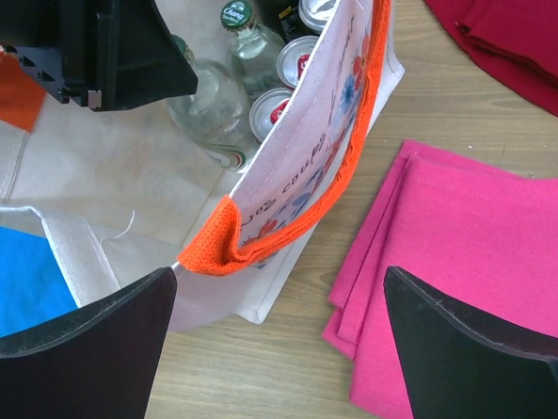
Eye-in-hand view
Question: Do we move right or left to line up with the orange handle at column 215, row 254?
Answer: left

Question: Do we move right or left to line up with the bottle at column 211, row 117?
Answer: left

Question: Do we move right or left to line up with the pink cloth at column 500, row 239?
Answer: right

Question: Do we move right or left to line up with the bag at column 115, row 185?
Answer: left

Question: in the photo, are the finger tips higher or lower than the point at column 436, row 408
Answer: higher

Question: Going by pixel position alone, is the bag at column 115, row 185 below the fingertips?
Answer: no

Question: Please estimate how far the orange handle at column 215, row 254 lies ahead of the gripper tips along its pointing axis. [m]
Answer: 0.023m

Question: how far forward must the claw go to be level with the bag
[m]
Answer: 0.149m

